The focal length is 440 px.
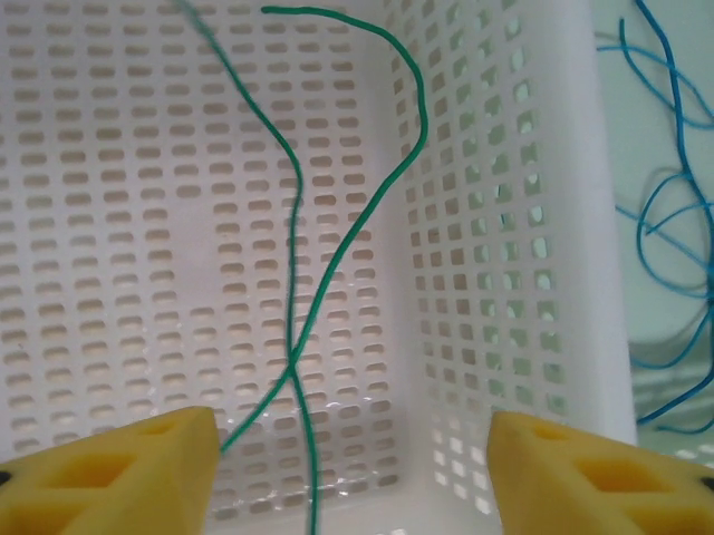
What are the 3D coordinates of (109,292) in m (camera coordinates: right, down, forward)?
(-0.108, 0.010, 0.196)

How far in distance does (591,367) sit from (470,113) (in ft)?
0.325

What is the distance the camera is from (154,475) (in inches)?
2.61

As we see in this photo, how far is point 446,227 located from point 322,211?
0.063 m

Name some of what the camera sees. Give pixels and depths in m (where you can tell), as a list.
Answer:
- white perforated plastic basket (502, 280): 0.159 m
- thin green wire (292, 280)

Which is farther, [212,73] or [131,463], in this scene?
[212,73]

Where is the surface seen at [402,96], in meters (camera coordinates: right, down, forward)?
(0.025, -0.082, 0.205)

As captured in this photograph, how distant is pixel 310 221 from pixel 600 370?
0.137 metres

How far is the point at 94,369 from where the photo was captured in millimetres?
194

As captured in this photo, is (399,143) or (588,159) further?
(399,143)

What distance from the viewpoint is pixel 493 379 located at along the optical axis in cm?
16.9

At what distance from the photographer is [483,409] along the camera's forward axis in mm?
176

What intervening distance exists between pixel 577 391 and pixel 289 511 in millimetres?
148

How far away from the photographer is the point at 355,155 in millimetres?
218

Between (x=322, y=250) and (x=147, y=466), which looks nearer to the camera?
(x=147, y=466)

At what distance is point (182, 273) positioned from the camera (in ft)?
0.664

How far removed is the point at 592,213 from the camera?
5.11 inches

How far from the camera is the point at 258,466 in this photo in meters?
0.208
